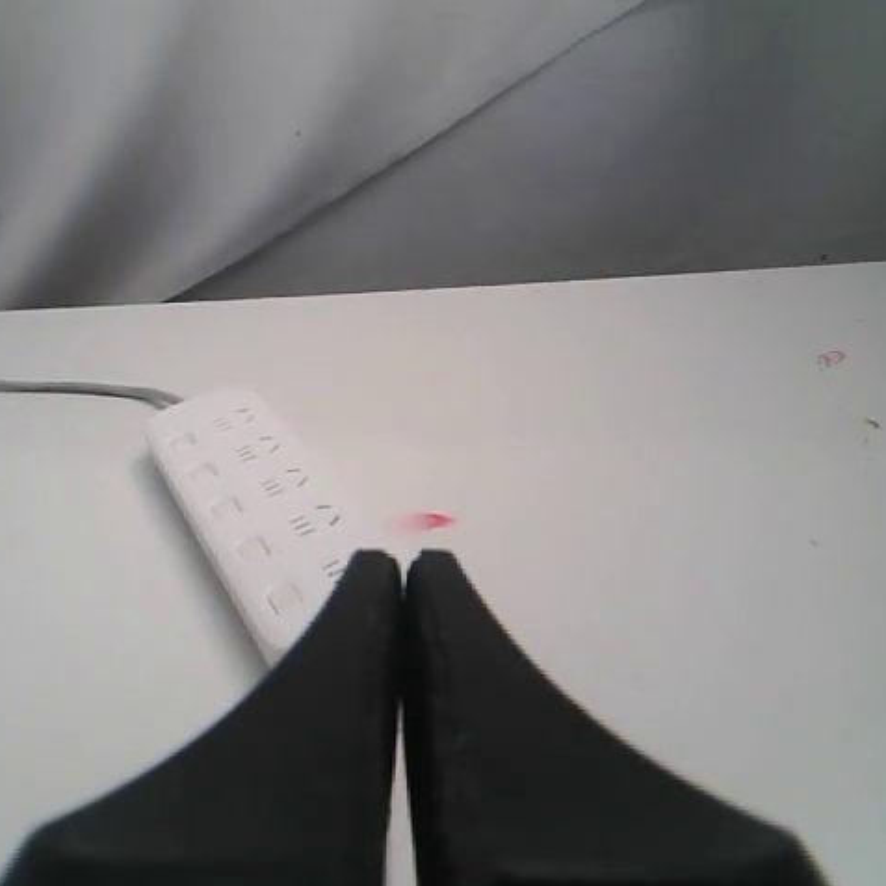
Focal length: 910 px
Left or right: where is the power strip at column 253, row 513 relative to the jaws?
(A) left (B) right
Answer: A
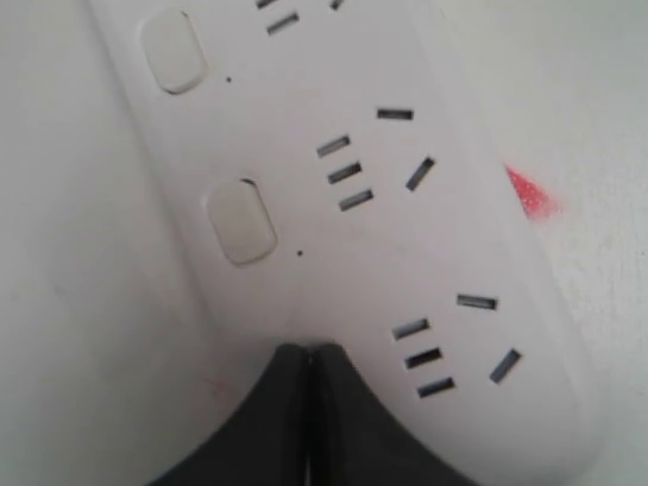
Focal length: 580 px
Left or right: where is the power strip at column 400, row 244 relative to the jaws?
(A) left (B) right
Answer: B
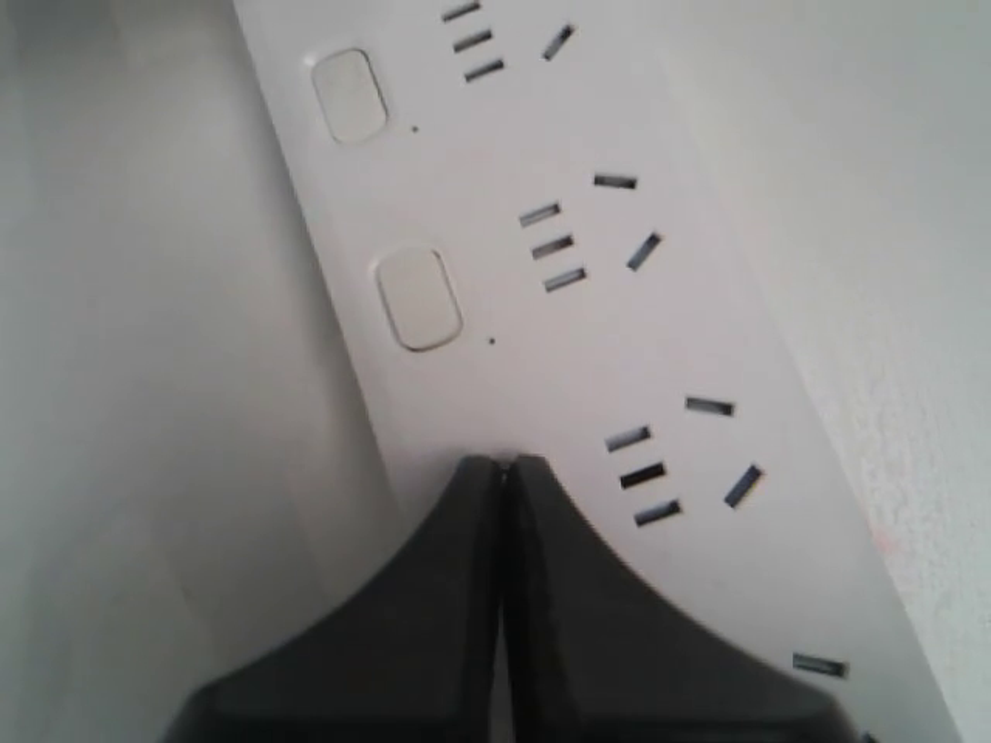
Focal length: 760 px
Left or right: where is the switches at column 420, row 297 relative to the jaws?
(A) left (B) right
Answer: A
